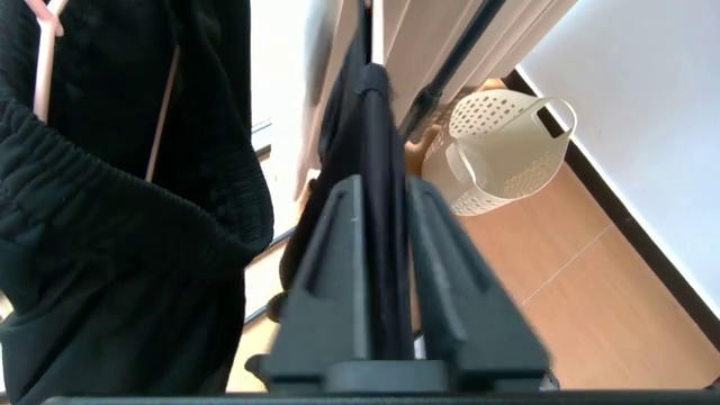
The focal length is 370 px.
(1) Identify whichever of point (543, 168) and point (566, 203) lies farther from the camera.
A. point (543, 168)
B. point (566, 203)
Solution: B
(2) How far does the camera sit from point (705, 316)?
A. 1 foot
B. 4 feet
C. 2 feet
Solution: B
(3) How far does point (486, 233) lie from the point of view of this shot?
A. 3 feet
B. 5 feet
Solution: B
(4) Is point (563, 46) at less than 2 feet from the camera?
A. No
B. Yes
Solution: A
(5) Guess how far point (529, 155) is from the lens.
A. 4 feet
B. 7 feet
Solution: A
(6) Point (642, 349) is how far from the camera?
A. 2 feet
B. 4 feet
Solution: B
